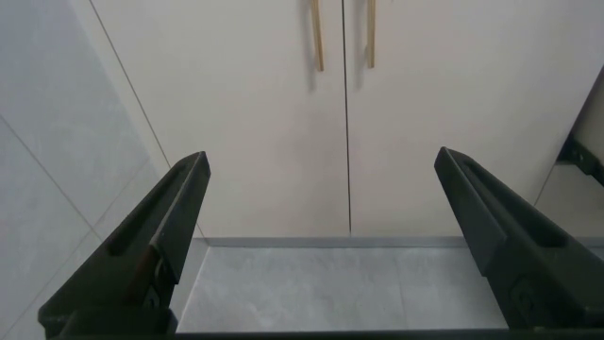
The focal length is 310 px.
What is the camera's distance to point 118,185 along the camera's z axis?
594mm

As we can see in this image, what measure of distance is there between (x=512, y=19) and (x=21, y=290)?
2.682ft

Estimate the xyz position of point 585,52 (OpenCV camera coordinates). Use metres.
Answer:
(0.460, -0.196, 0.480)

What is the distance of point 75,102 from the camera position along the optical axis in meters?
0.50

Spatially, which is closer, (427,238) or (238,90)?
(238,90)

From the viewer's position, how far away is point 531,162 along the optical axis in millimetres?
623

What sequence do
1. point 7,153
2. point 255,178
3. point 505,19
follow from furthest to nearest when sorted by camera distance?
point 255,178 → point 505,19 → point 7,153

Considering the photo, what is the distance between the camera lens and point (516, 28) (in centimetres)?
46.7

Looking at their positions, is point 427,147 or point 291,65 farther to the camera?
point 427,147

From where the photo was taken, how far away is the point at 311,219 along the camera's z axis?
78.2cm

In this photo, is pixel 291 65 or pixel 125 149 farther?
pixel 125 149

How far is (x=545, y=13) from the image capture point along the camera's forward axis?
45.0 cm

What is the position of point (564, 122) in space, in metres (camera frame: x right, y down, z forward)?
(0.497, -0.097, 0.558)

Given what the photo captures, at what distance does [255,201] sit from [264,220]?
2.72 inches

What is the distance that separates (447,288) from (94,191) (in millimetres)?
821

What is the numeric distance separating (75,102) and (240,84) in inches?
10.78

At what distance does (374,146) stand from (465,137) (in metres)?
0.18

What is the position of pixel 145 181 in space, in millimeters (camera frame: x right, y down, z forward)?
(-341, 17, 672)

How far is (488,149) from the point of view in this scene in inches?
23.95

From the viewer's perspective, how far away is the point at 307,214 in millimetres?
770

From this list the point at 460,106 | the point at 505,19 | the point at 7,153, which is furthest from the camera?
the point at 460,106

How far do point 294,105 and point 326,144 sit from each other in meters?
0.11

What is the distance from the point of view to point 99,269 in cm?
7.3
